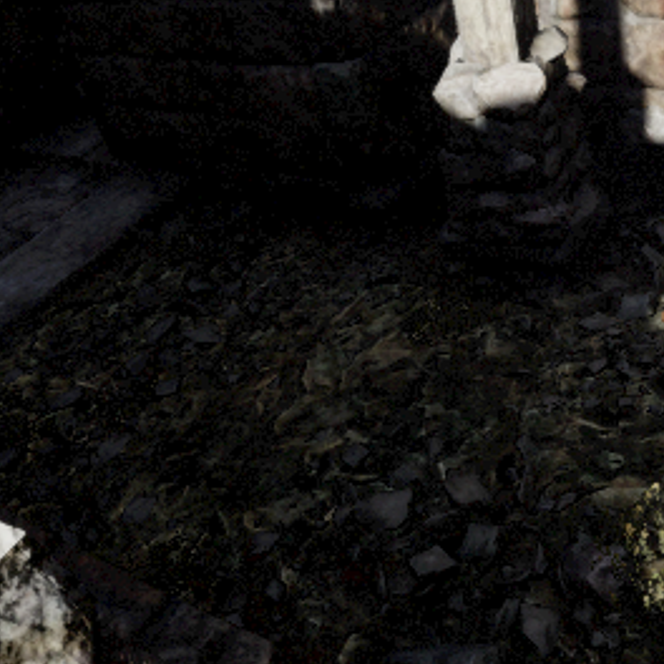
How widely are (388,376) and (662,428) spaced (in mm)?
1384

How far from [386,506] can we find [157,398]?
179 cm

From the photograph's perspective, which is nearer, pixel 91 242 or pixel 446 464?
pixel 446 464

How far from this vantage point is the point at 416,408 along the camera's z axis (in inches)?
150

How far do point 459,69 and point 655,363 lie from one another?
173 centimetres

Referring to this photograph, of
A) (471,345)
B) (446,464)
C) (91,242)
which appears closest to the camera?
(446,464)

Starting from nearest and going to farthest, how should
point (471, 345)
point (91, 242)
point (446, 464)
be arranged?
point (446, 464), point (471, 345), point (91, 242)

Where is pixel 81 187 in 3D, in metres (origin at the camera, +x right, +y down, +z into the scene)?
(-2.24, -1.28, 7.49)

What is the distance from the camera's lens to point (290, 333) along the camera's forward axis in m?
4.74

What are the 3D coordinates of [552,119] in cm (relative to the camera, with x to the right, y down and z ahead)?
(112, -106, 409)

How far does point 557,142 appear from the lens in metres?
4.15

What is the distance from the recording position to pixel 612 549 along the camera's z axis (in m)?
2.72

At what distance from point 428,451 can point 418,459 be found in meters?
0.06

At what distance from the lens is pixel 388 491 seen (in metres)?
3.37

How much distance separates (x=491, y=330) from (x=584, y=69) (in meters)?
2.11

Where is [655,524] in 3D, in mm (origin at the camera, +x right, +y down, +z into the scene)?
(1191, 712, 2858)

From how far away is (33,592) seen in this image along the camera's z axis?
103 centimetres

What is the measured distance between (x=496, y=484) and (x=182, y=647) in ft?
5.65

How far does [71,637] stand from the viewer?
1058 millimetres

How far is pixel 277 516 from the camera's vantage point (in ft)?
11.6

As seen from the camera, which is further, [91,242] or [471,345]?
[91,242]

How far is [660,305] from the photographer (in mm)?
4061
